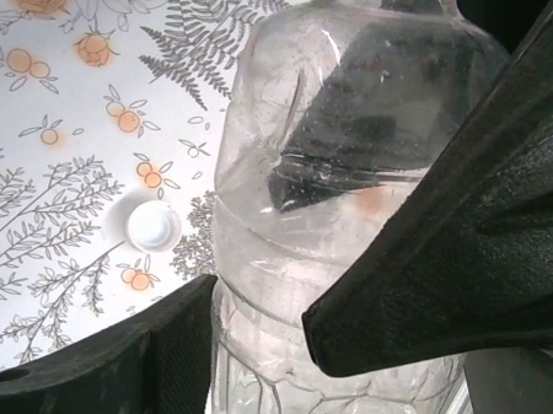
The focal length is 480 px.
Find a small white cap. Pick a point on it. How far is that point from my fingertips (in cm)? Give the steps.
Where the fingertips would meet: at (336, 286), depth ≈ 14.9 cm
Small white cap: at (155, 224), depth ≈ 29.0 cm
Ahead = object depth - fingertip depth = 29.0 - 14.9 = 14.1 cm
Right of the fingertips ≈ -10.8 cm
Down from the fingertips ≈ -2.0 cm
Distance = √(ahead² + right² + down²) = √(14.1² + (-10.8)² + (-2.0)²) = 17.9 cm
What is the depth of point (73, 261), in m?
0.264
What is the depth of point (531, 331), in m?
0.080
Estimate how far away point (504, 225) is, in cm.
7.1
